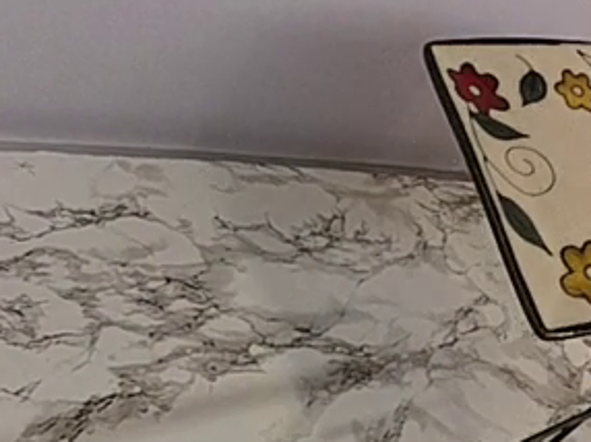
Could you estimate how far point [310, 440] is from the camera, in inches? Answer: Its depth is about 18.8 in.
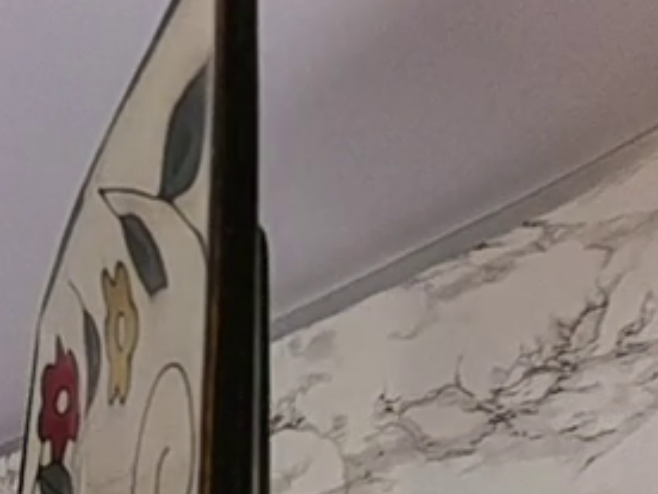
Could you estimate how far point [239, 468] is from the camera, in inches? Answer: Its depth is about 3.1 in.
